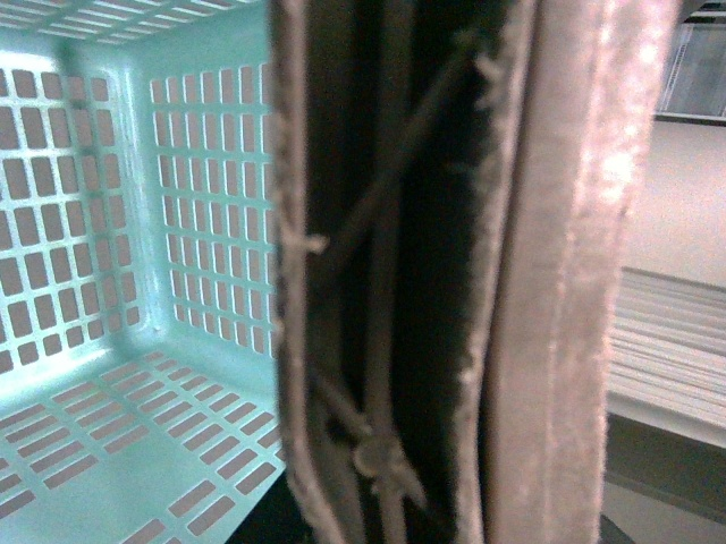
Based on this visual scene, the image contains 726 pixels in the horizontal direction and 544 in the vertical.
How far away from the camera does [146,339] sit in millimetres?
334

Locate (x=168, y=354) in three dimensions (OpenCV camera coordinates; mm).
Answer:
(-141, 55, 329)

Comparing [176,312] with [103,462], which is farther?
[176,312]

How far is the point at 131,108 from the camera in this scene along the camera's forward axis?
0.283 meters

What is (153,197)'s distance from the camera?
0.306 metres

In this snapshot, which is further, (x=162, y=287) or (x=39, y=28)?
(x=162, y=287)

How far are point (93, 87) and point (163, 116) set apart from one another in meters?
0.041

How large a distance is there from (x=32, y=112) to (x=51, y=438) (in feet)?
0.598

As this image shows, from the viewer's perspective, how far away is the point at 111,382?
30.0 cm

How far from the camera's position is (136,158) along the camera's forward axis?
296 mm

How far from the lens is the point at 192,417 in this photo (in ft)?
0.897

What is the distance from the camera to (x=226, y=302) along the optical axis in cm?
30.5

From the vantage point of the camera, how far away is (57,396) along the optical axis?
28.6cm

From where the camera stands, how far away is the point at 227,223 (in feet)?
0.934

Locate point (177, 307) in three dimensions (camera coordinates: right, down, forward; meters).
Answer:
(-0.135, 0.022, 0.331)

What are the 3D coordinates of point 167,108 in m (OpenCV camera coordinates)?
(-0.120, -0.105, 0.277)

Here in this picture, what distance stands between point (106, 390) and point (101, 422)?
0.103ft

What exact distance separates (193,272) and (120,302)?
0.190 feet

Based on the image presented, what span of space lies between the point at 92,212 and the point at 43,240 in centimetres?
3.3

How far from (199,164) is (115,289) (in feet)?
0.359
